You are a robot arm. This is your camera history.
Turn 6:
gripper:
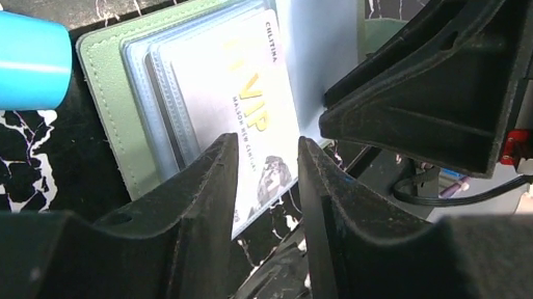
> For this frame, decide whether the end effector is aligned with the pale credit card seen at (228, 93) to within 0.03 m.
Yes
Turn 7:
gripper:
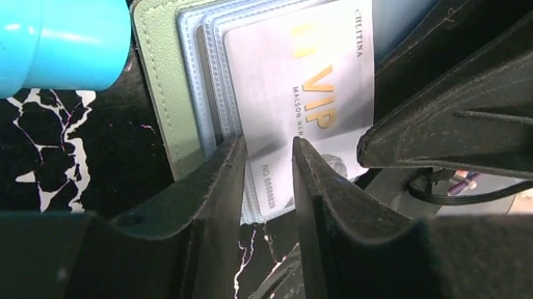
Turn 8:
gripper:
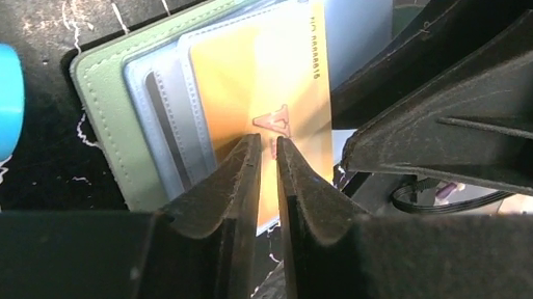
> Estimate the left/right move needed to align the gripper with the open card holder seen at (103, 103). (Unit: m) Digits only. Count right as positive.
-0.046
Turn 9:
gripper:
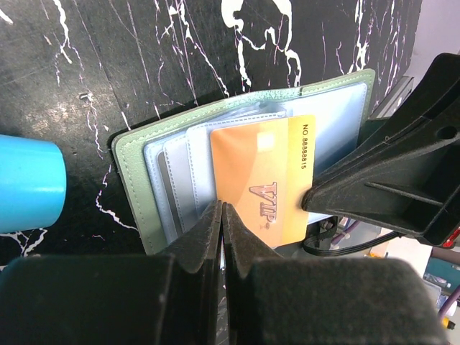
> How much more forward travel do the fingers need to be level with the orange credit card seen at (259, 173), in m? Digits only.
0.010
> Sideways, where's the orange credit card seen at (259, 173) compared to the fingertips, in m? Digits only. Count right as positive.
+0.019
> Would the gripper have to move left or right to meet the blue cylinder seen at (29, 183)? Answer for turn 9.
left
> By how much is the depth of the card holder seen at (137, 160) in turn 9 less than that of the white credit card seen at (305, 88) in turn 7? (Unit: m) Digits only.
0.028
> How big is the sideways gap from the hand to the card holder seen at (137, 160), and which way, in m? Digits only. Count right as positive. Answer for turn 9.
-0.034
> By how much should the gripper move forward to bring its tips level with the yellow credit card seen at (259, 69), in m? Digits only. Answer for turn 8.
0.017
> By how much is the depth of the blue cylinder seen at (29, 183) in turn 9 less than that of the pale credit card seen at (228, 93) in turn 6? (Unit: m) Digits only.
0.097
